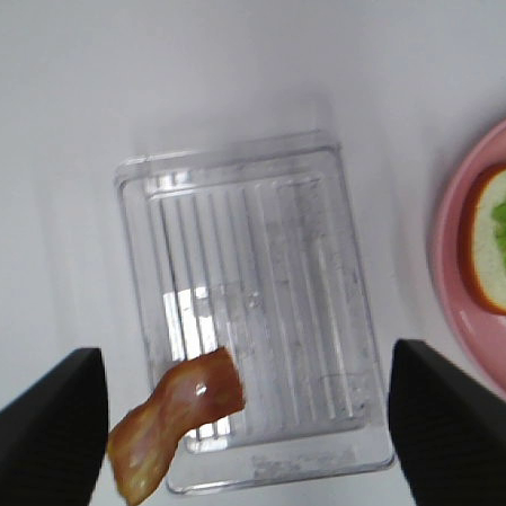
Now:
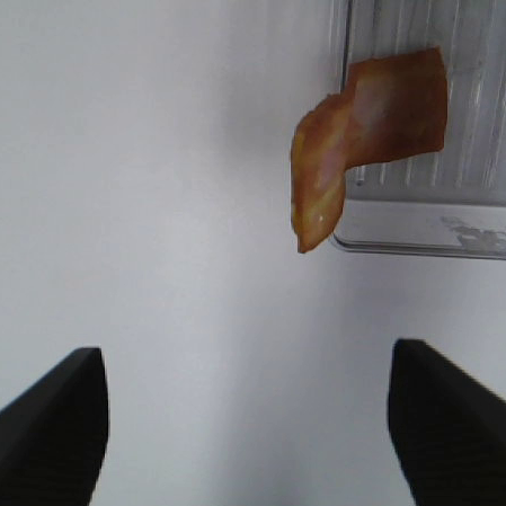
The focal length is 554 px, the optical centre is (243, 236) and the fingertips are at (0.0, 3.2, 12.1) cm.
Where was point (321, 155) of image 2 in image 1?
[132, 445]
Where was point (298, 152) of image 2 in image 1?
[111, 450]
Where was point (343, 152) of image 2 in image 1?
[153, 435]
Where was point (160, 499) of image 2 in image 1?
out of view
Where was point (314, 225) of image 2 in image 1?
[137, 489]
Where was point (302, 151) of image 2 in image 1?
[113, 449]
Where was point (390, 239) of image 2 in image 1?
[210, 482]
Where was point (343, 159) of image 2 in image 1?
[156, 438]
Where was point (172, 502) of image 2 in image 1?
out of view
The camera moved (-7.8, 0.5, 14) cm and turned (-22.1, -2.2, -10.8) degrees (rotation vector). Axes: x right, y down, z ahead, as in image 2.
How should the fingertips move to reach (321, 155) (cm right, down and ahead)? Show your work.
Match in image 1: (132, 445)
Lens distortion: small
Without the rotation = (132, 445) rotated by (22.1, 2.2, 10.8) degrees = (145, 202)
Disparity in x = 145 − 321 = -176 px
Pixels from centre = 145 − 243 = -98 px
Depth = (focal length × move right − pixels from centre × move ahead) ÷ disparity = (554 × (-7.8) − (-98) × 14) ÷ (-176) = (-4321.2 − (-1372)) ÷ (-176) = -2949.2 ÷ (-176) = 16.8 cm
Right of the camera = (x − centre x) × depth ÷ focal length = (321 − 243) × 16.8 ÷ 554 = 2.4 cm
Down from the camera = (y − centre y) × depth ÷ focal length = (155 − 236) × 16.8 ÷ 554 = -2.5 cm
Offset = (right, down, depth) − fingertips = (2.4, -2.5, 16.8) − (0.0, 3.2, 12.1) = (2.4, -5.7, 4.7) cm
Would the fingertips close on that exact spot? no
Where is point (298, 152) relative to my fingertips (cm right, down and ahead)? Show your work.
Match in image 1: (111, 450)
Lens distortion: small
Without the rotation = (111, 450) rotated by (22.1, 2.2, 10.8) degrees = (125, 203)
Disparity in x = 125 − 298 = -173 px
Pixels from centre = 125 − 243 = -118 px
Depth = (focal length × move right − pixels from centre × move ahead) ÷ disparity = (554 × (-7.8) − (-118) × 14) ÷ (-173) = (-4321.2 − (-1652)) ÷ (-173) = -2669.2 ÷ (-173) = 15.4 cm
Right of the camera = (x − centre x) × depth ÷ focal length = (298 − 243) × 15.4 ÷ 554 = 1.5 cm
Down from the camera = (y − centre y) × depth ÷ focal length = (152 − 236) × 15.4 ÷ 554 = -2.3 cm
Offset = (right, down, depth) − fingertips = (1.5, -2.3, 15.4) − (0.0, 3.2, 12.1) = (1.5, -5.5, 3.3) cm
Would the fingertips close on that exact spot? no
